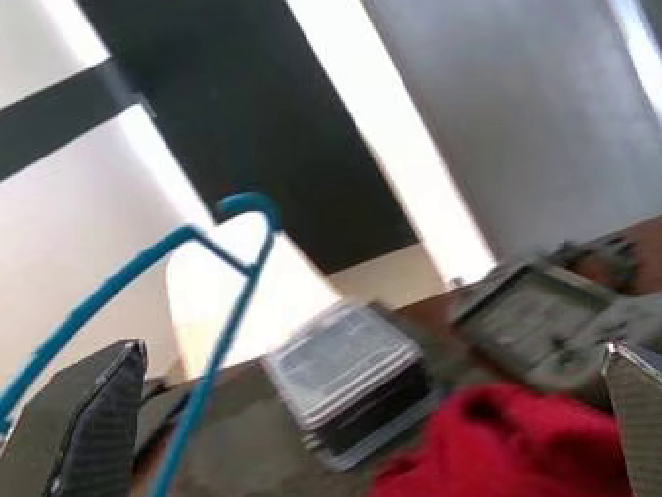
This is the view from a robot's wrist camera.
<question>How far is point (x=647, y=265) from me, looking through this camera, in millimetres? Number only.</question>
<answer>572</answer>
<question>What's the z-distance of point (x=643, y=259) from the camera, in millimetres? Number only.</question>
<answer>584</answer>
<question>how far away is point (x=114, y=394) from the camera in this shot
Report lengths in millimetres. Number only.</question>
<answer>95</answer>
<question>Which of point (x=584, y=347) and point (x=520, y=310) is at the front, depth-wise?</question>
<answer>point (x=584, y=347)</answer>
